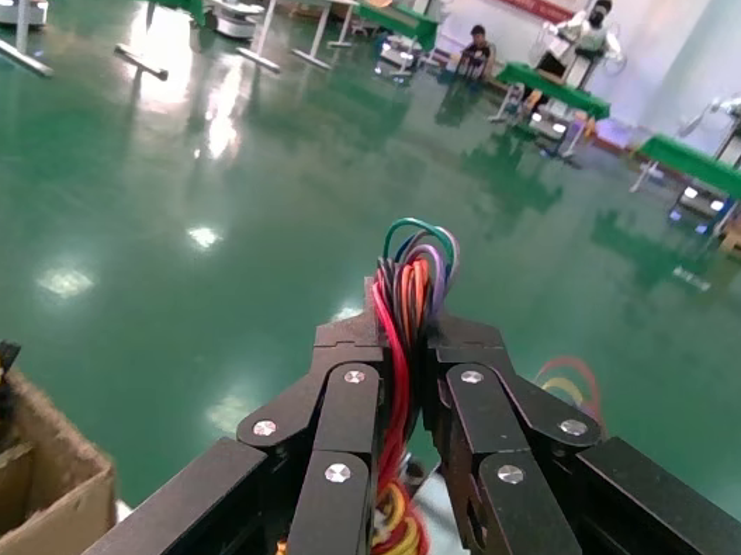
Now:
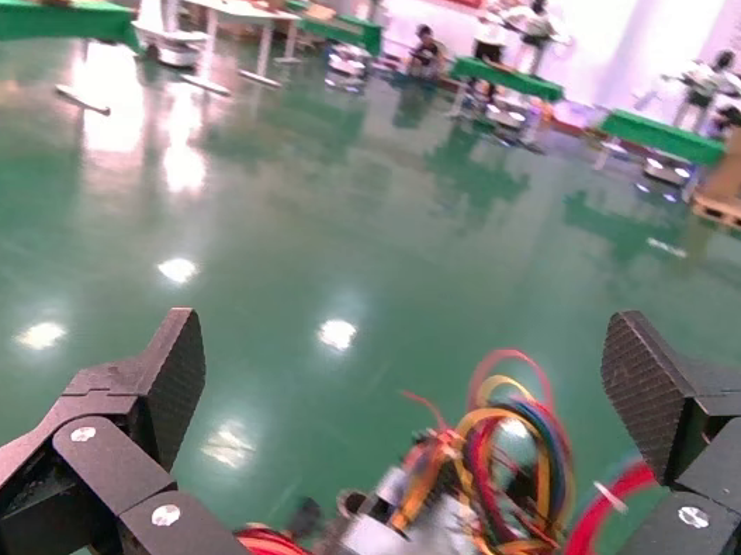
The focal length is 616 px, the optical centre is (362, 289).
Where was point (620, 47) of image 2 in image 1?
[673, 71]
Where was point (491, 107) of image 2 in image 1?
[535, 115]
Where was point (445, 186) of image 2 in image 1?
[477, 188]
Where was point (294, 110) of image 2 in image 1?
[339, 94]
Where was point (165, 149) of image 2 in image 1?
[211, 118]
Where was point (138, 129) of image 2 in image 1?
[187, 95]
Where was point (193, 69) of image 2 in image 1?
[248, 42]
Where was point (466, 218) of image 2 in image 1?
[494, 223]
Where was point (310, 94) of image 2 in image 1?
[356, 80]
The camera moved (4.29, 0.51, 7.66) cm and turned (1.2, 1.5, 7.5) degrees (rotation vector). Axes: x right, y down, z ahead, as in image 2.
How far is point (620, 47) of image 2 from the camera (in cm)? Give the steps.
In image 1: (673, 71)
Lens distortion: small
With the camera's turn undone = (673, 71) rotated by (-1.2, -1.5, -7.5) degrees = (621, 51)
Shift in y = 51 - 47 = 4 px, too small to triangulate
Depth ≈ 502.8 cm
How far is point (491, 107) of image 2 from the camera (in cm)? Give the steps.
In image 1: (535, 115)
Lens distortion: small
With the camera's turn undone = (535, 115) rotated by (-1.2, -1.5, -7.5) degrees = (494, 110)
Shift in x = 494 - 491 = 3 px, too small to triangulate
Depth ≈ 521.0 cm
